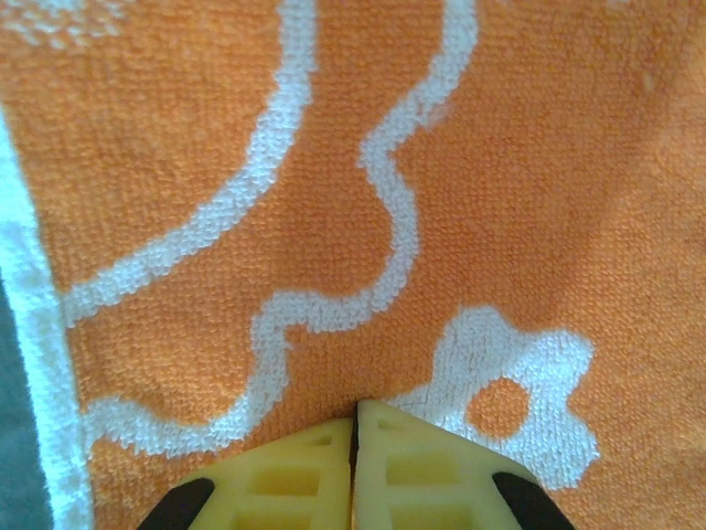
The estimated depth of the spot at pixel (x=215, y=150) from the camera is 8 cm.
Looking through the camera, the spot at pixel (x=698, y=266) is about 10 cm away.
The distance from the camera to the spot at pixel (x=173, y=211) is 8 cm.
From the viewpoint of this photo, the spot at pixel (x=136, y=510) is 9 cm away.
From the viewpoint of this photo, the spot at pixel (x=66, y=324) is 8 cm away.
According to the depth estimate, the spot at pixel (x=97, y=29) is 7 cm from the camera.
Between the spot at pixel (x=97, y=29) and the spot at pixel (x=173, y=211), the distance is 3 cm.
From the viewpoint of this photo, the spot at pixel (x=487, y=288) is 9 cm away.
